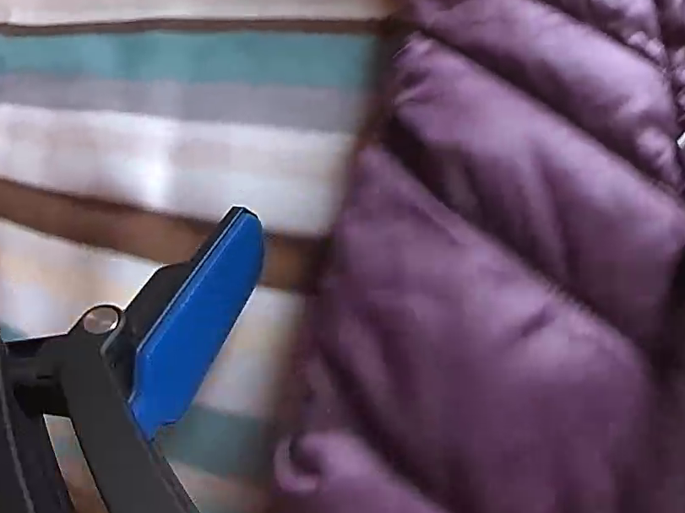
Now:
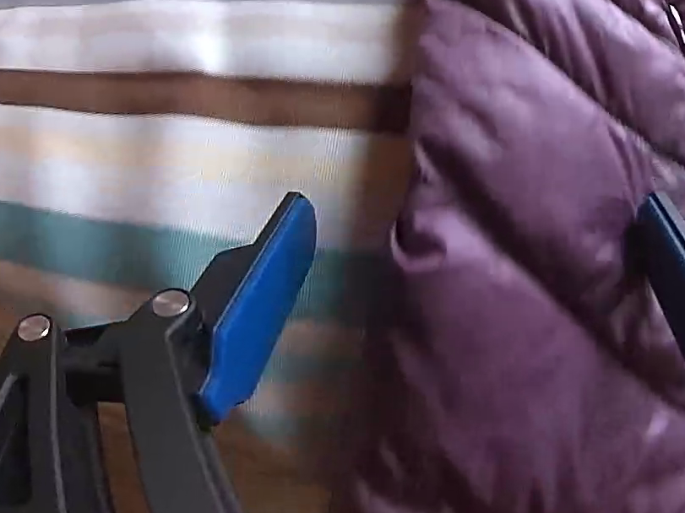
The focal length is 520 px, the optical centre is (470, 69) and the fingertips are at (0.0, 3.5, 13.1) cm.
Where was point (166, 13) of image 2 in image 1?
[119, 132]
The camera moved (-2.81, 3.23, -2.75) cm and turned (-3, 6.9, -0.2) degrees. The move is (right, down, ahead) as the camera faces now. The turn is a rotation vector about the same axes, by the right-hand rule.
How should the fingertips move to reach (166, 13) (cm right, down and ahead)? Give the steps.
Match in image 1: (119, 132)
Lens distortion: too large to triangulate
Estimated depth ~ 15.9 cm
Right of the camera ~ -10.7 cm
Down from the camera ~ -1.9 cm
Offset = (right, down, depth) - fingertips = (-10.7, -1.9, 15.9) - (0.0, 3.5, 13.1) = (-10.7, -5.4, 2.8) cm
If I closed now, would that point be between the fingertips? no
